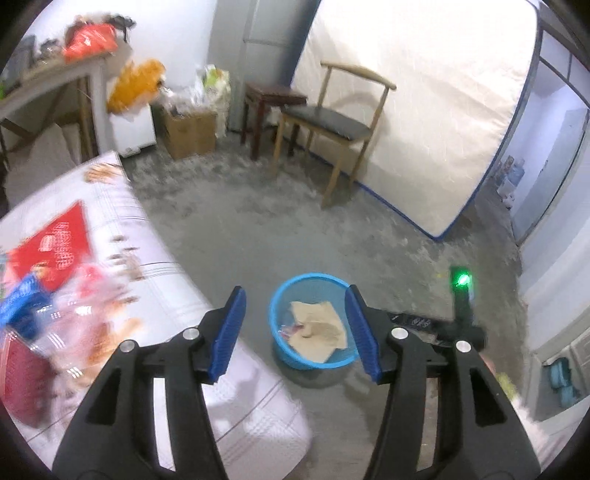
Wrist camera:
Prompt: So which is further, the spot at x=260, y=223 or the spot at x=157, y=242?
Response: spot at x=260, y=223

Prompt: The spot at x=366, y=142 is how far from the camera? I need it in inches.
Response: 45.5

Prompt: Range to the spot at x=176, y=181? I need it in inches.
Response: 42.5

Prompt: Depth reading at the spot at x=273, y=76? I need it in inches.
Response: 56.0

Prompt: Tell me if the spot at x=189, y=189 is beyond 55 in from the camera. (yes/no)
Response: No

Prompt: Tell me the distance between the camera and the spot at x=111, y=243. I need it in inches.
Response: 8.5

